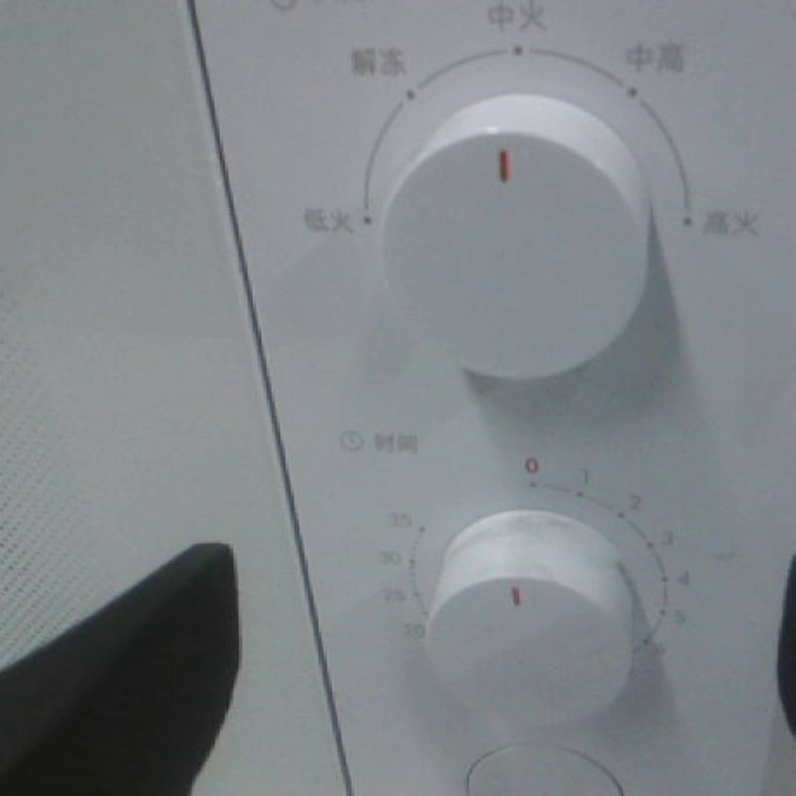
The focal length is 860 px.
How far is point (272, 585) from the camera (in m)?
0.17
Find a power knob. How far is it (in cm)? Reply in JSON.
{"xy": [511, 232], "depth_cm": 11.3}
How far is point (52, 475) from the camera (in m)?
0.16
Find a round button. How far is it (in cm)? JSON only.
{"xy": [544, 788], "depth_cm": 19.2}
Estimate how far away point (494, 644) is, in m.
0.15
